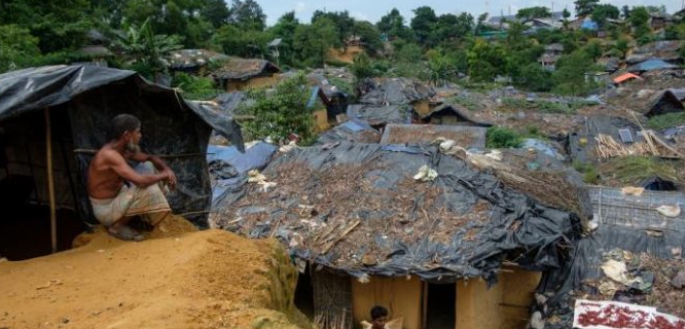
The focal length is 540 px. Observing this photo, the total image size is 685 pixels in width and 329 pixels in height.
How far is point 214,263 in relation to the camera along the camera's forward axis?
3.96 m

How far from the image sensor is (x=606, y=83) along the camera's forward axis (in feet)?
130

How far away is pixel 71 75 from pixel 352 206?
18.4ft

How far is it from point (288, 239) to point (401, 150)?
3.29 m

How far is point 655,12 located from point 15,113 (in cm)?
7943

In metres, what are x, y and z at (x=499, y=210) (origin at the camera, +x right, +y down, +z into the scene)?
(2.54, 0.74, 8.72)

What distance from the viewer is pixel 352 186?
10.00 m

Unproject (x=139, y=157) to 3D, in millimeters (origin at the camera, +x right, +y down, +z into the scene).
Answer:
(-1797, -59, 4776)

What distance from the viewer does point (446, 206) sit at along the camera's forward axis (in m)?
9.04

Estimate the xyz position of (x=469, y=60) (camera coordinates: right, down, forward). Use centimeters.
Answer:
(1086, -892, 4602)

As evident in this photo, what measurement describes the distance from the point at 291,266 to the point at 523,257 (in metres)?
4.40

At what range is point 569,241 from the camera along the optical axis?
8379mm

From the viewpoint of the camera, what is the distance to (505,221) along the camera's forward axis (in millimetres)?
8433

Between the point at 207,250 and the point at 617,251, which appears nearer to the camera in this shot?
the point at 207,250

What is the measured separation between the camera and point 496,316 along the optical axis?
9.01m

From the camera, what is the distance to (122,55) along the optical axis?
91.4 feet

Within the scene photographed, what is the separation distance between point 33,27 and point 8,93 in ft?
65.7

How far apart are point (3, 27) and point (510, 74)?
3645 cm

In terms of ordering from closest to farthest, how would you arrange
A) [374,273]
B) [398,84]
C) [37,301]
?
[37,301] → [374,273] → [398,84]

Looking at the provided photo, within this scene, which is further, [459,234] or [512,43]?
[512,43]

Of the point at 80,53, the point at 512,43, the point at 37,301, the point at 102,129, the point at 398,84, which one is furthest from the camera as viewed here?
the point at 512,43

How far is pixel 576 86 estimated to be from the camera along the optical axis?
3719cm

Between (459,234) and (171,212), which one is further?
(459,234)
